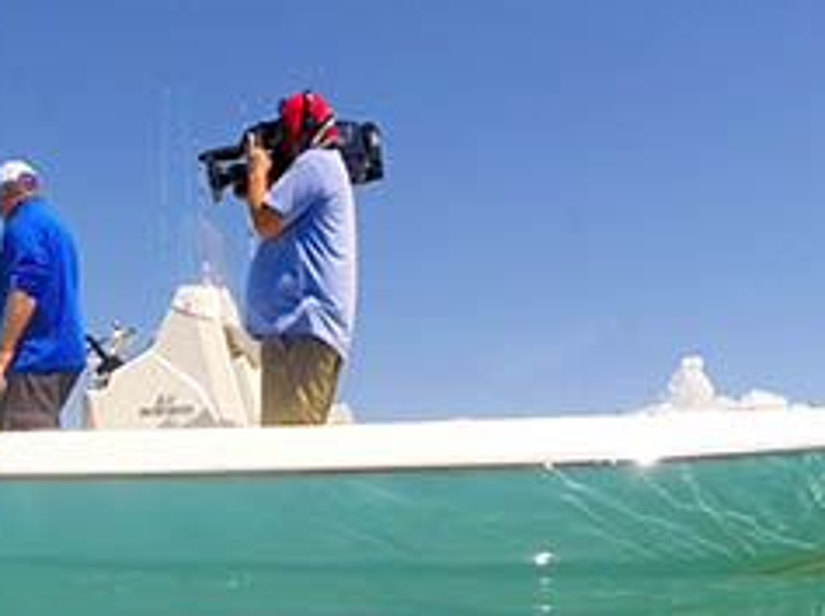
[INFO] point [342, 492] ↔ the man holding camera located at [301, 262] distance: 97 cm
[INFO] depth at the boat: 386 cm
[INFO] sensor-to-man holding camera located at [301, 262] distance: 415 cm
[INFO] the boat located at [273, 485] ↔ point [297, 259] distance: 94 cm
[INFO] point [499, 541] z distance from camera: 372 cm
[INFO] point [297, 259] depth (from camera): 416 cm
